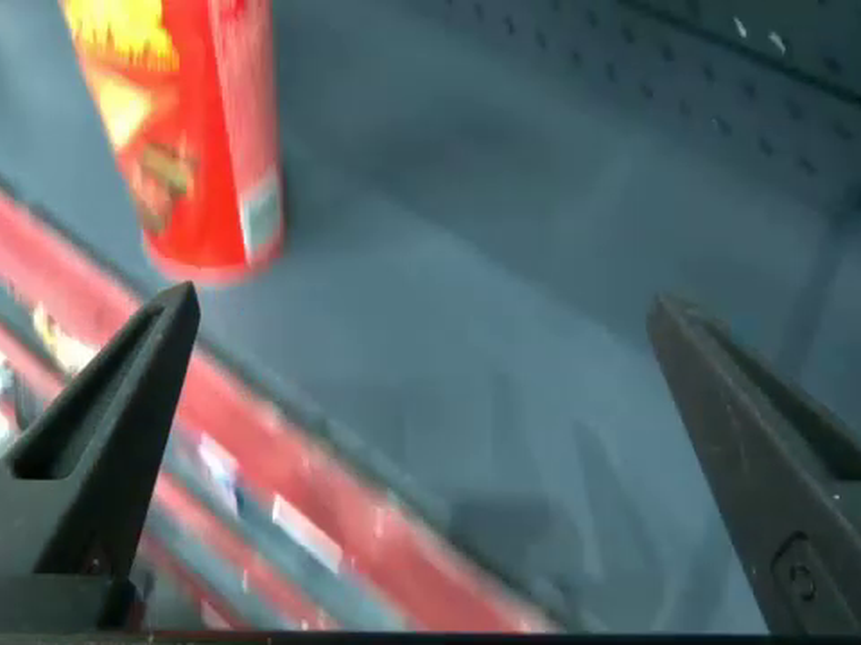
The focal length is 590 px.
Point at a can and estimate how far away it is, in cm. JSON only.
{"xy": [182, 133], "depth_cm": 20.3}
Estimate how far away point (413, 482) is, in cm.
23.3
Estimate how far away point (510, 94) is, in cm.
36.8
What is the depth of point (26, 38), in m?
0.347
